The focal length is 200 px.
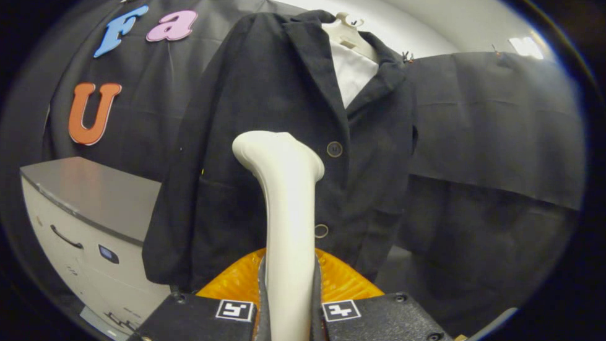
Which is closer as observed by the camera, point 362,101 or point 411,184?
point 362,101

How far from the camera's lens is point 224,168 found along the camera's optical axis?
0.702 feet

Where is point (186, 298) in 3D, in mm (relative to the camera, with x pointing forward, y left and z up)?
(56, 50, -64)

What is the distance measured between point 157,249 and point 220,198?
127mm

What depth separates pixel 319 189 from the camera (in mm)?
246

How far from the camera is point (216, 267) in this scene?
204 mm

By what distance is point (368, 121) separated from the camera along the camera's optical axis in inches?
11.32

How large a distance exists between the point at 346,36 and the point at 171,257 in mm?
527

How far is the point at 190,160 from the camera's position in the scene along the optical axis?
0.687 feet

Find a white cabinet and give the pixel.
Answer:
[77, 234]

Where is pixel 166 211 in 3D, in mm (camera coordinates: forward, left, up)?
(201, 169, -60)

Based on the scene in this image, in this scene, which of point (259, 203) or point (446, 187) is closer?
point (259, 203)

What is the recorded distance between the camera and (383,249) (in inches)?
11.91

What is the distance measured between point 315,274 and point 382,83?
32.4cm

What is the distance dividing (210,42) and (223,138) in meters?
0.663

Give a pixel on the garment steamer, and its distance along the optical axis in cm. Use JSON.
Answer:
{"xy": [288, 241], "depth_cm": 11.0}

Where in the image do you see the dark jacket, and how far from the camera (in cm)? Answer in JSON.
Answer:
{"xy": [273, 101], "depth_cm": 23.4}

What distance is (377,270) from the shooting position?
0.301 meters

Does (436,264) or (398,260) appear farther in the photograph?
(398,260)

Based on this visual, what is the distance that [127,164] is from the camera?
1.681 ft

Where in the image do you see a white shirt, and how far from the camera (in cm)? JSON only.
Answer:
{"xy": [353, 77], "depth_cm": 29.2}

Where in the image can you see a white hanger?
(346, 33)
